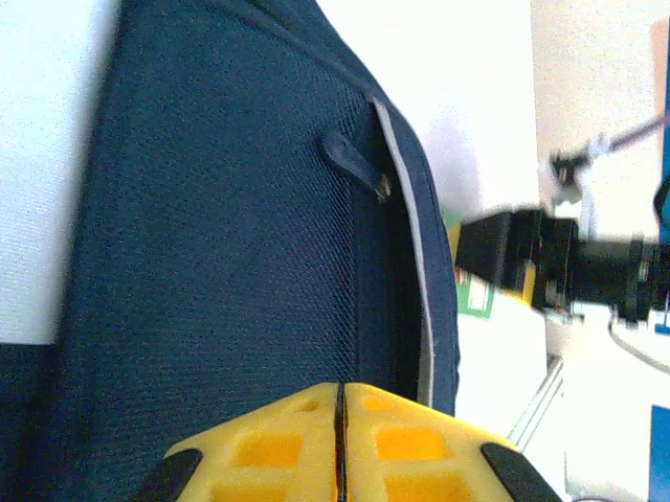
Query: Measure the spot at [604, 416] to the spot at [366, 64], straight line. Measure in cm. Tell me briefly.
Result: Roughly 72.0 centimeters.
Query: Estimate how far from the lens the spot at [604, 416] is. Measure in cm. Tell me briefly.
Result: It's 68.8 centimeters away.
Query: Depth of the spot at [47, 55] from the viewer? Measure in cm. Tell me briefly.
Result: Depth: 14.9 centimeters.
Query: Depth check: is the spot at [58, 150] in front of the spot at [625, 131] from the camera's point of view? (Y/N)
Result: Y.
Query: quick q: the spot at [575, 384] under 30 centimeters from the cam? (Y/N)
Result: N.
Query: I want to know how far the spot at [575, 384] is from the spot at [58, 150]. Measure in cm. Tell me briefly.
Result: Somewhere around 80.3 centimeters.
